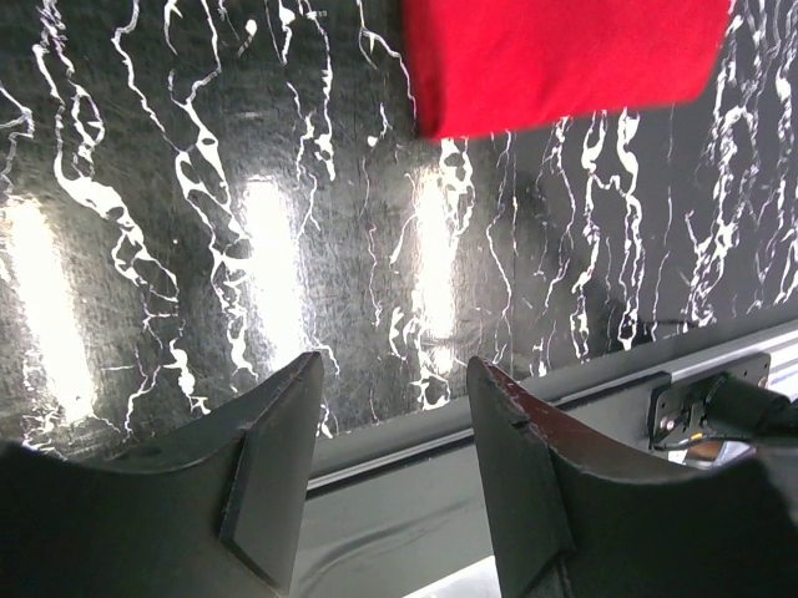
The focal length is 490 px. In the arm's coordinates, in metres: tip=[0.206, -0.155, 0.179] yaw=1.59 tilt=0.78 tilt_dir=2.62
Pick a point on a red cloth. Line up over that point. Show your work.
Red cloth: at (496, 65)
Going straight down, the gripper lands at: (271, 280)
Offset right in the picture ≈ 0.144 m
Offset up in the picture ≈ 0.134 m
Picture right, in the arm's axes = (cos(yaw), sin(yaw)) = (cos(1.59), sin(1.59)) = (-0.019, 1.000)
Picture up, in the arm's axes = (-sin(yaw), cos(yaw)) = (-1.000, -0.019)
Move = offset right · picture right + offset up · picture up = 0.144 · (-0.019, 1.000) + 0.134 · (-1.000, -0.019) = (-0.137, 0.141) m
Target = tip + move = (0.206, -0.155) + (-0.137, 0.141) = (0.069, -0.014) m
Length of the move = √((-0.137)² + 0.141²) = 0.197 m
Lined up already (within 0.02 m)? 0.197 ≥ 0.02, so no
